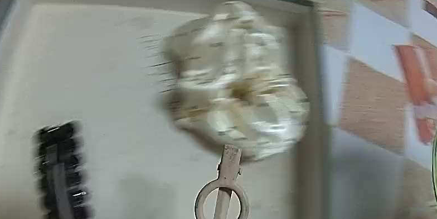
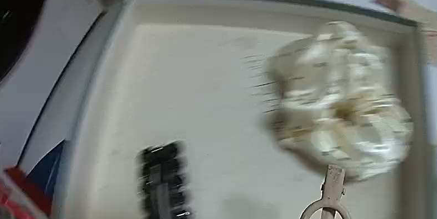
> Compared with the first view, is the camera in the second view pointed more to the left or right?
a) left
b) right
a)
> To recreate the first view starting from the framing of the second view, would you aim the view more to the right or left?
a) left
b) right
b)
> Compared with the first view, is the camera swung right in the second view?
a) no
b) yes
a)
